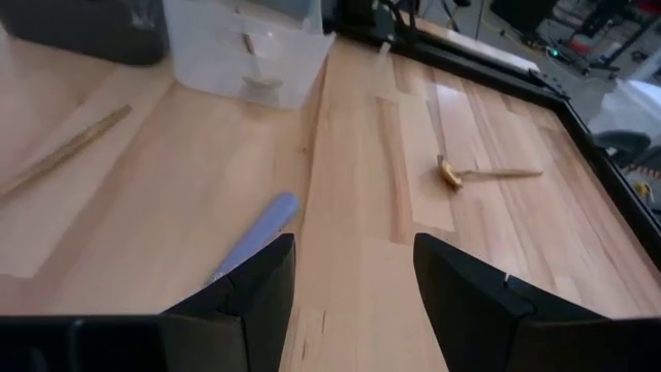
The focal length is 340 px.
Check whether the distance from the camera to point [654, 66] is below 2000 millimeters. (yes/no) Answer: No.
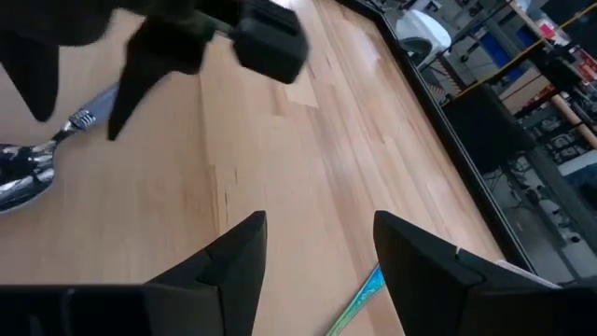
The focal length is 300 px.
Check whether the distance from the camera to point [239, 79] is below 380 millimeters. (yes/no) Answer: Yes.
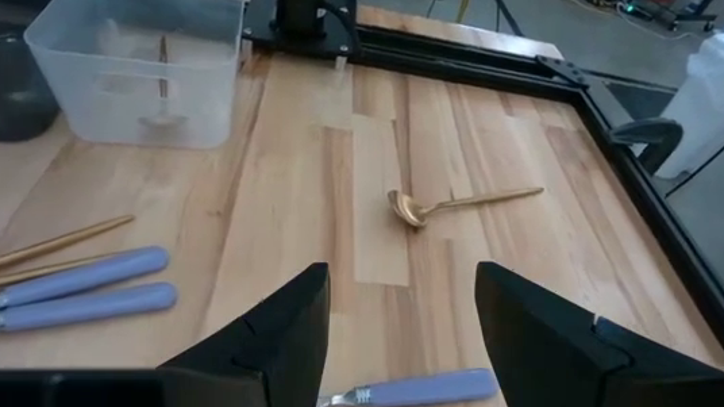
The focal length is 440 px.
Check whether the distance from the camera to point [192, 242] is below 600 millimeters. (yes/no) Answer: Yes.
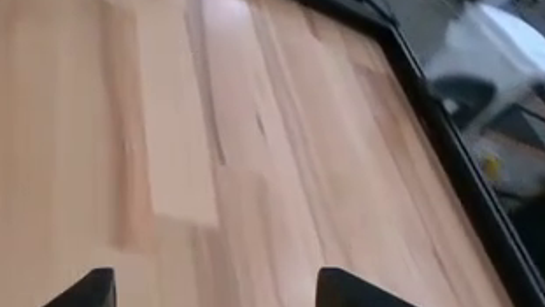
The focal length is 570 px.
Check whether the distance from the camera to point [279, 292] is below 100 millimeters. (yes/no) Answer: No.
